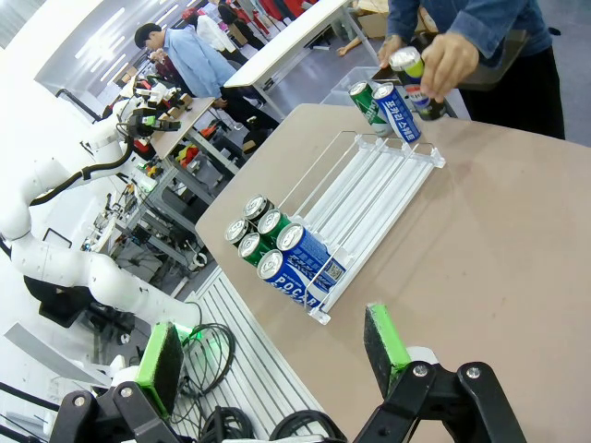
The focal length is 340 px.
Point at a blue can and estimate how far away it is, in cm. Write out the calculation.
Location: (307, 253)
Endpoints: (298, 269), (321, 242)
Apparent size = √((321 − 298)² + (269 − 242)²) = 35 px
Physical size ≈ 5.6 cm
Distance from the camera = focal length × physical size ÷ apparent size = 340 × 5.6 ÷ 35 = 54.4 cm
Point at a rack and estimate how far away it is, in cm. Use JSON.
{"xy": [360, 197], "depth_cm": 68.0}
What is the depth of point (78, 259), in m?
0.832
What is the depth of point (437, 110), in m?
0.555
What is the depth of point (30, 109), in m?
2.877
